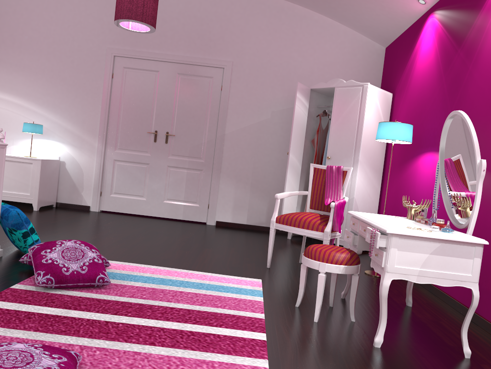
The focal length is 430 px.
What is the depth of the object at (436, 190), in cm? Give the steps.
Opposite edges: (438, 160), (435, 210)
Real size ≈ 31.7 cm
Size in the image = √((438 - 435)² + (210 - 160)²) = 50 px
Depth = focal length × real size / size in the image = 430 × 31.7 / 50 = 272.6 cm
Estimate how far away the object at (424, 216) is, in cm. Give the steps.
Opposite edges: (425, 207), (424, 224)
Real size ≈ 9.7 cm
Size in the image = √((425 - 424)² + (224 - 207)²) = 17 px
Depth = focal length × real size / size in the image = 430 × 9.7 / 17 = 245.4 cm
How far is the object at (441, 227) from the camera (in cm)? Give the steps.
Opposite edges: (432, 225), (450, 227)
Real size ≈ 10.0 cm
Size in the image = √((450 - 432)² + (227 - 225)²) = 18 px
Depth = focal length × real size / size in the image = 430 × 10.0 / 18 = 238.9 cm
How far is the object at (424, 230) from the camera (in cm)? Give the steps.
Opposite edges: (416, 229), (432, 231)
Real size ≈ 7.9 cm
Size in the image = √((432 - 416)² + (231 - 229)²) = 16 px
Depth = focal length × real size / size in the image = 430 × 7.9 / 16 = 212.3 cm
